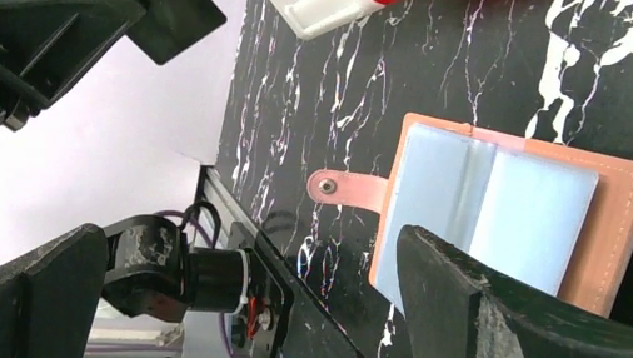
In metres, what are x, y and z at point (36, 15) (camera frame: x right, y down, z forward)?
(-0.148, -0.086, 0.274)

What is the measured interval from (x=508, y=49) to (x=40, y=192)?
0.682 m

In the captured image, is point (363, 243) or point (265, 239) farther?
point (265, 239)

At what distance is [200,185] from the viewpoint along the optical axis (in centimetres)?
82.1

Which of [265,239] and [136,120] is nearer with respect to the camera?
[265,239]

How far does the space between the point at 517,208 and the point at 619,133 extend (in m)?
0.044

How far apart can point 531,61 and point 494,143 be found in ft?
0.125

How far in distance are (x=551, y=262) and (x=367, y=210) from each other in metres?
0.165

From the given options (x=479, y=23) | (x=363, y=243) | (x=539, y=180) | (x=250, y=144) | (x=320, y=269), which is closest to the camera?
(x=539, y=180)

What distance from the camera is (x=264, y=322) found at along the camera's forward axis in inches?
18.62

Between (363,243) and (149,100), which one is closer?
(363,243)

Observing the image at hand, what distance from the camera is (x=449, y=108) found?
0.944 feet

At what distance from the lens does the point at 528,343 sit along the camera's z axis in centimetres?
7.7

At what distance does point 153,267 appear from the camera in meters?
0.456

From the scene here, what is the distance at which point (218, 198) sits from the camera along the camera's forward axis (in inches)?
29.24

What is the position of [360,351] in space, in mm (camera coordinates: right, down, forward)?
(26, 105, 335)

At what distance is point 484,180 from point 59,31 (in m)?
0.228

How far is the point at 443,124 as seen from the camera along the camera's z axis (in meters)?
0.285

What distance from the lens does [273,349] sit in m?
0.461

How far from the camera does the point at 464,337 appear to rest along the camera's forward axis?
100 millimetres

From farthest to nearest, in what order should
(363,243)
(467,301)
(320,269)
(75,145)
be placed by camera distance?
1. (75,145)
2. (320,269)
3. (363,243)
4. (467,301)

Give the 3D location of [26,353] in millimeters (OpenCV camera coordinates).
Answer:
(-55, 33, 98)

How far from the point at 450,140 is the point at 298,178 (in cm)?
22.2
